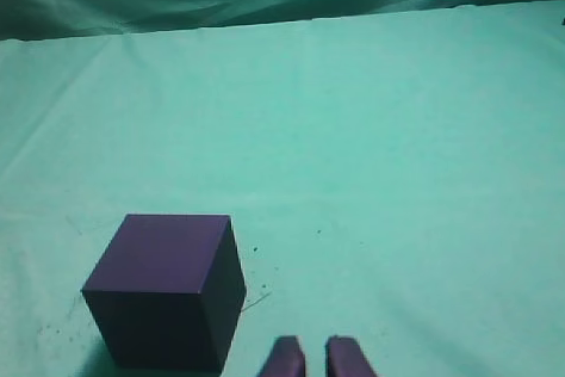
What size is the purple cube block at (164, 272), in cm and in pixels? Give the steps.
Real size ≈ 7.5 cm
Endpoints: (160, 367), (167, 215)
Size in the image = √((167 - 160)² + (367 - 215)²) = 152 px
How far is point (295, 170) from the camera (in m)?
0.423
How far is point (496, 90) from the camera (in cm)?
49.2
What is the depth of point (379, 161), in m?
0.421
